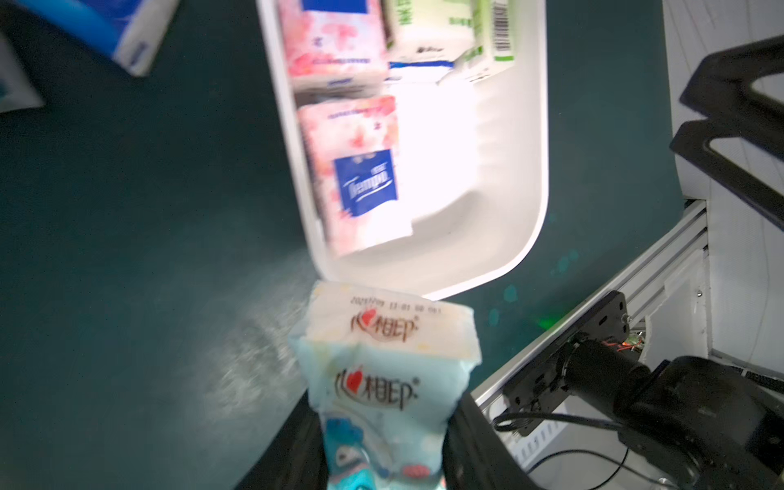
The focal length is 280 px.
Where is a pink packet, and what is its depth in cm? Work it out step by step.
Location: (349, 130)
Edge pixels: (313, 182), (397, 167)
Size in pixels = sqrt((397 - 313)**2 + (182 - 167)**2) = 85 px
Real size ~ 4.5 cm
Depth = focal length * real size / size in pixels = 280 * 4.5 / 85 = 14.8 cm
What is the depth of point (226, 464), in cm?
19.9
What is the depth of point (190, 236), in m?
0.170
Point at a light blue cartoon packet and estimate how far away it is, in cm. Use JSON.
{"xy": [385, 348], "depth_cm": 6.7}
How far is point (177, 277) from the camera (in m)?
0.171
